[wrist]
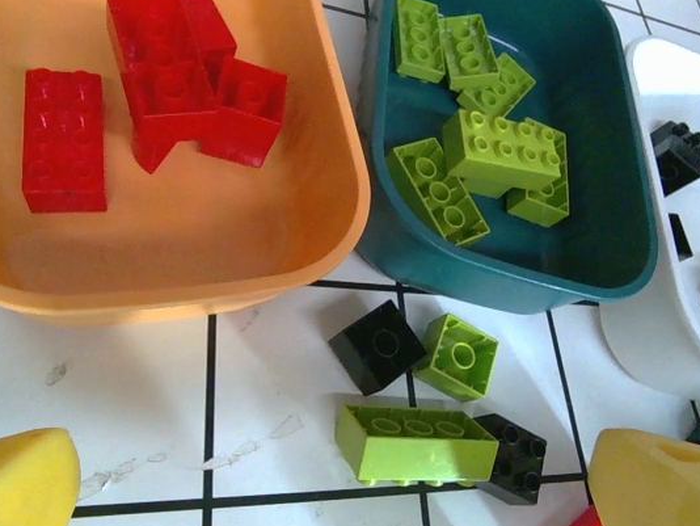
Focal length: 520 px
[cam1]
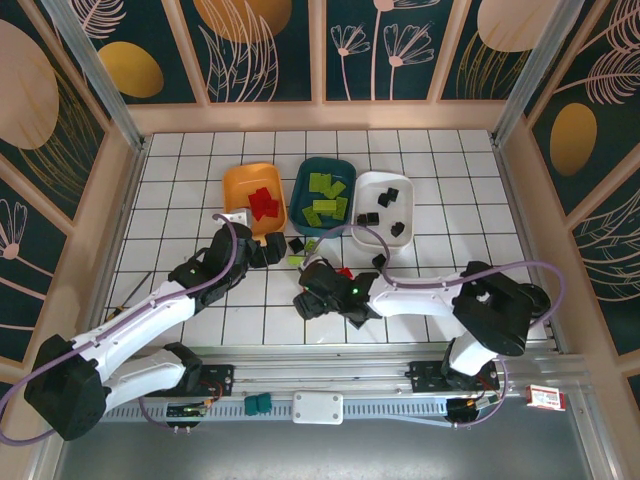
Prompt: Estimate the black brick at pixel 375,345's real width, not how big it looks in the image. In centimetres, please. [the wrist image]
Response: about 3.7 centimetres

